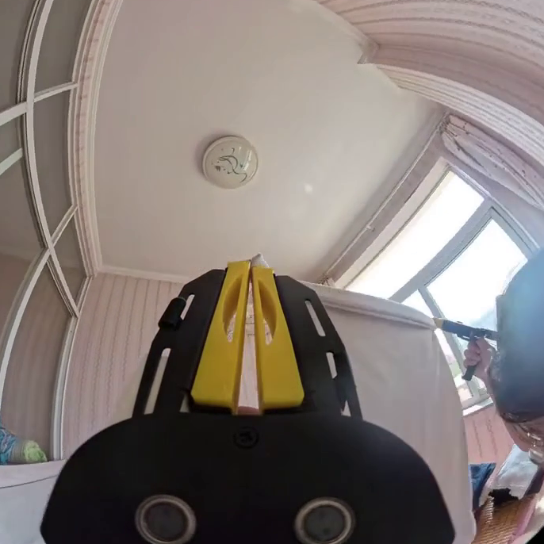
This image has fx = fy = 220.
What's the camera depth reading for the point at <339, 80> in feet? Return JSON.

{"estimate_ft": 4.0}

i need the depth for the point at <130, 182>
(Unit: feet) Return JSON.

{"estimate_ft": 5.1}

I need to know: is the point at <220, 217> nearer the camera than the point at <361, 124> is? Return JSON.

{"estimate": false}

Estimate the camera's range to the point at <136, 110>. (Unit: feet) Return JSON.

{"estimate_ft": 3.8}

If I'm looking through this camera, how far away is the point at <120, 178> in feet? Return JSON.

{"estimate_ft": 4.9}

